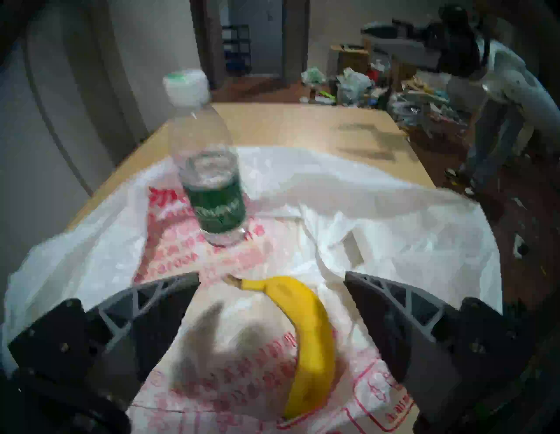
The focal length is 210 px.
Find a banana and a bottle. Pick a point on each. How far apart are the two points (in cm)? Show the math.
Banana: pixel (298, 302), depth ≈ 18.8 cm
Bottle: pixel (205, 157), depth ≈ 17.5 cm
Offset in the image plane ≈ 15.0 cm
Depth offset = 18.8 − 17.5 = 1.3 cm
Straight-line distance = √(offset in the image plane² + depth offset²) = √(15.0² + 1.3²) = 15.1 cm
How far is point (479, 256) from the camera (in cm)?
11.6
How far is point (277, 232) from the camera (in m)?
0.27
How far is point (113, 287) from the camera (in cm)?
19.7
